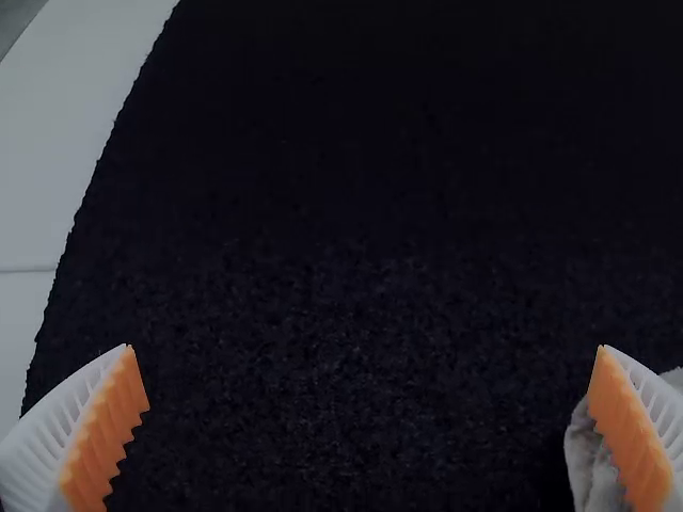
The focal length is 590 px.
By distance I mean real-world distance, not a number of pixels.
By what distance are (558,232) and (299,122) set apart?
149mm

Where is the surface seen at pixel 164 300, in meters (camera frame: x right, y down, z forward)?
(-0.092, 0.015, 0.248)

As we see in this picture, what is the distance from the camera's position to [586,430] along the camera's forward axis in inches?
7.69

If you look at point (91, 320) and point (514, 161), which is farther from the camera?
point (514, 161)

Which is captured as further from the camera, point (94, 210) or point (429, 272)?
point (94, 210)

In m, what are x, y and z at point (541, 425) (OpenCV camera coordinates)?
(0.065, 0.061, 0.211)

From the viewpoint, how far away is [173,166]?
0.296m

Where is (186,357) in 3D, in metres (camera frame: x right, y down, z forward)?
(-0.077, 0.038, 0.231)

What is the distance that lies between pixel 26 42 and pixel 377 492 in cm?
51.9

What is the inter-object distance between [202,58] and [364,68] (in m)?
0.112

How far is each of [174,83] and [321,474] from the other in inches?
10.28

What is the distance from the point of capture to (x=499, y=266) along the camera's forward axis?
25.4 centimetres

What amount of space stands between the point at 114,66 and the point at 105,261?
0.207 metres

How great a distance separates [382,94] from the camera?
1.061ft

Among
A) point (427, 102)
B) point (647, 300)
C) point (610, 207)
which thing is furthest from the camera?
point (427, 102)

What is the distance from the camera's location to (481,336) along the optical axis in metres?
0.234

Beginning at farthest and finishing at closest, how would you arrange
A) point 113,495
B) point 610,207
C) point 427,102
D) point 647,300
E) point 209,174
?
point 427,102
point 209,174
point 610,207
point 647,300
point 113,495

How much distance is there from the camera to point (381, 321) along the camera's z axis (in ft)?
0.786

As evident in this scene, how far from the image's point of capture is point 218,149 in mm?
301

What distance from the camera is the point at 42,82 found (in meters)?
0.388

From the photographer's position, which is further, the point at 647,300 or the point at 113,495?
the point at 647,300

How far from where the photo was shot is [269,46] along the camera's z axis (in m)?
0.359

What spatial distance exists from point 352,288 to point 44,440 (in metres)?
0.173
